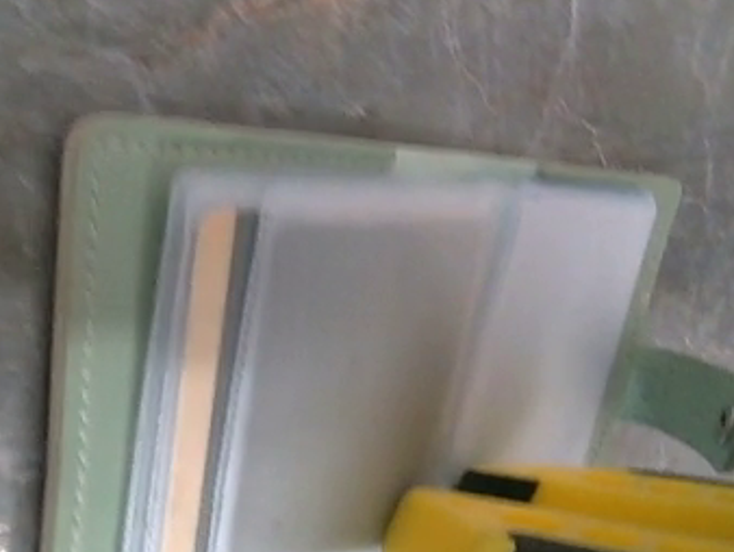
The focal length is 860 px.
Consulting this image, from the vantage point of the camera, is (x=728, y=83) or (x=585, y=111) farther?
(x=728, y=83)

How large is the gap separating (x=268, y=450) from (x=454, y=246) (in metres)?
0.052

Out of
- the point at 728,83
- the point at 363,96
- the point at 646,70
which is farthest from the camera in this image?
the point at 728,83

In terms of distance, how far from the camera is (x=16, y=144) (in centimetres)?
9.9

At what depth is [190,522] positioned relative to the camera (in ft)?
0.416

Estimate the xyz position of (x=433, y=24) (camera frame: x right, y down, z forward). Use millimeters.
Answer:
(10, -41, 148)

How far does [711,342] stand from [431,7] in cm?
17.3

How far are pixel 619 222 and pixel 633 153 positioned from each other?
0.016 metres

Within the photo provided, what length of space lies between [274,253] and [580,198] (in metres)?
0.088

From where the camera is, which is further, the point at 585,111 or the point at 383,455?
the point at 585,111

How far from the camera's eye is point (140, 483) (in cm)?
11.9

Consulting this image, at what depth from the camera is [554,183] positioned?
0.611 feet

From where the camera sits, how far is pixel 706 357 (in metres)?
0.279

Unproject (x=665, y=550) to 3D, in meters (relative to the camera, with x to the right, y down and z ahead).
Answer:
(0.043, 0.040, 0.128)

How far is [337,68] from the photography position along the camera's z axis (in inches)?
5.31

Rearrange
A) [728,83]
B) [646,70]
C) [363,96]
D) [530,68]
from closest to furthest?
1. [363,96]
2. [530,68]
3. [646,70]
4. [728,83]

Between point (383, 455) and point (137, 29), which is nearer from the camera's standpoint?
point (137, 29)

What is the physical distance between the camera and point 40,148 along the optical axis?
0.332ft

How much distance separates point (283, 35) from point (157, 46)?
0.021 metres

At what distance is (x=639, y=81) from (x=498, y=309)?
63mm

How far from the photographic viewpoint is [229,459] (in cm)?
12.9

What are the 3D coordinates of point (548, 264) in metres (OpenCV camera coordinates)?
(0.037, -0.002, 0.189)

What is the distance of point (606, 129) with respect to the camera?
0.197 meters
